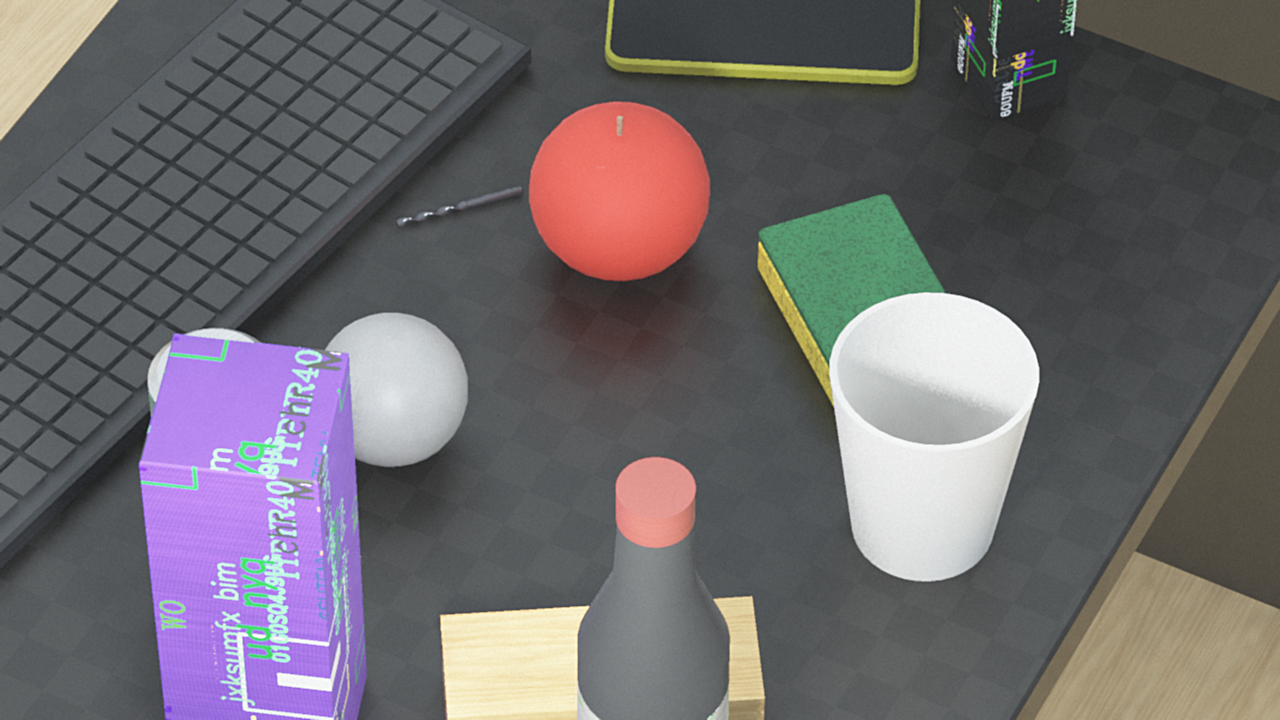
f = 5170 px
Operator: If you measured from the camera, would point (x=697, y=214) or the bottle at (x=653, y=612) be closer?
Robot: bottle at (x=653, y=612)
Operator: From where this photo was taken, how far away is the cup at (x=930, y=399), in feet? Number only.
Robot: 7.3
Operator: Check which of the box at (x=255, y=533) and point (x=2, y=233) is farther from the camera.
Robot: point (x=2, y=233)
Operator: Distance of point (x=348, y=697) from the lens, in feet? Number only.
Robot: 7.0
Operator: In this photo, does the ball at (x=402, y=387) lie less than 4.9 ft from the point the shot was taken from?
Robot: no
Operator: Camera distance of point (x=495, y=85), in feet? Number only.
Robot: 7.8
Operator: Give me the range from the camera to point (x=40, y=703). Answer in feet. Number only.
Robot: 7.1
